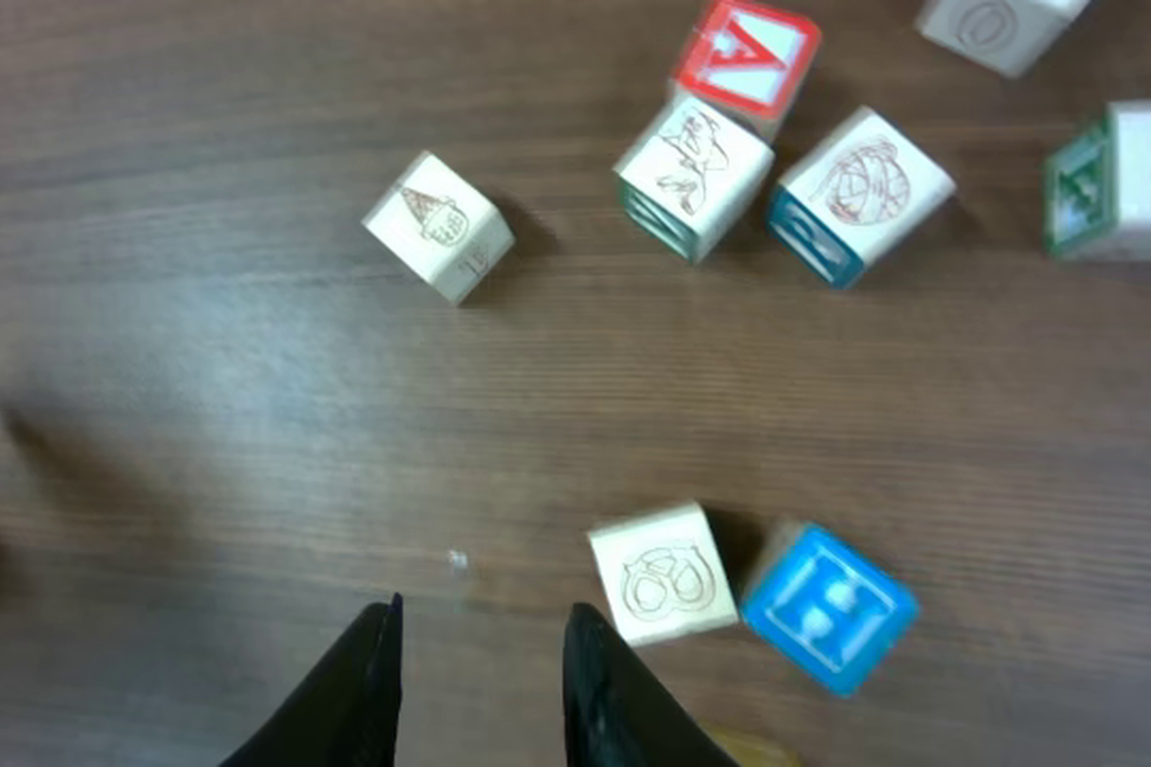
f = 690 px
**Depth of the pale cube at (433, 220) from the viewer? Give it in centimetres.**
20.4

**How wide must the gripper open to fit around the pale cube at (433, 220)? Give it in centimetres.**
3.8

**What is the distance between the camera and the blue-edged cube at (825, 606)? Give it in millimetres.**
168

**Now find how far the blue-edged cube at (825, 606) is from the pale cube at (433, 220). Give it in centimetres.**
14.6

